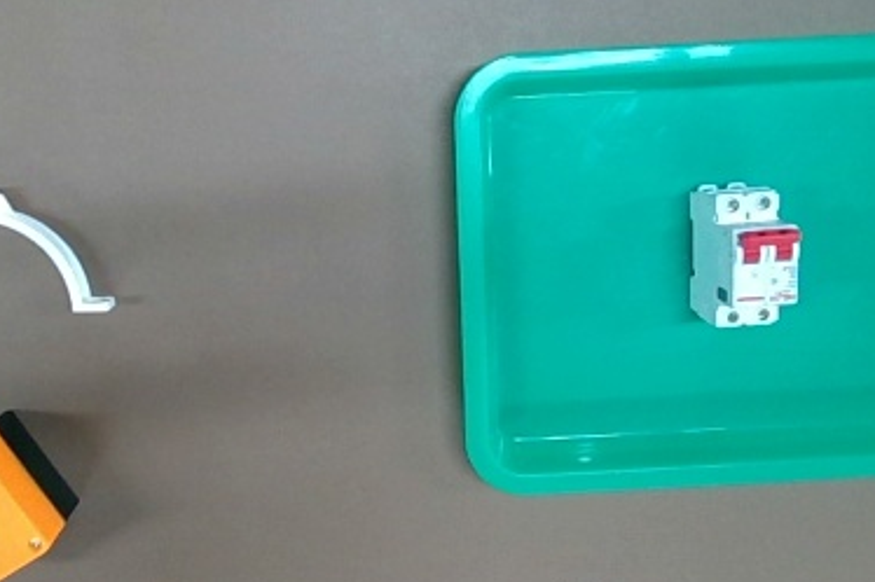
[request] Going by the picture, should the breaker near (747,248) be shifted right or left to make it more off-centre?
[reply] right
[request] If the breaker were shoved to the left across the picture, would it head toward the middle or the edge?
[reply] the middle
